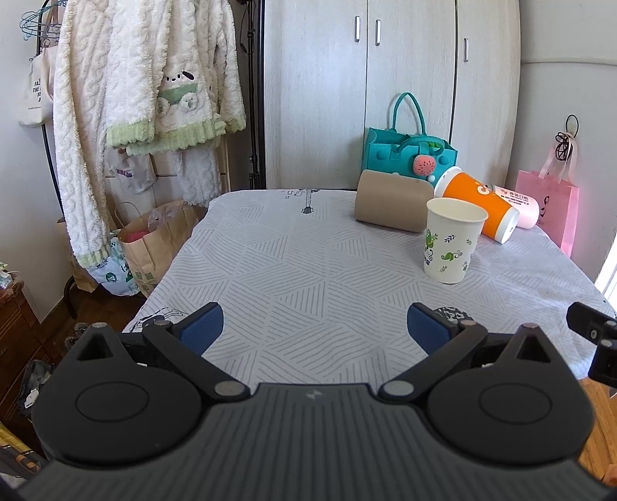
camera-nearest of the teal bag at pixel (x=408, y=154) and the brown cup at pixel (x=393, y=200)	the brown cup
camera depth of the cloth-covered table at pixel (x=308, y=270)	31.2 centimetres
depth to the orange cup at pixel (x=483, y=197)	37.8 centimetres
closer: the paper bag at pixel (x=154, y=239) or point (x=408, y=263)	point (x=408, y=263)
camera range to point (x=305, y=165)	100.7 centimetres
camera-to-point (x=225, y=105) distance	81.9 centimetres
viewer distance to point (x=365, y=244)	36.1 centimetres
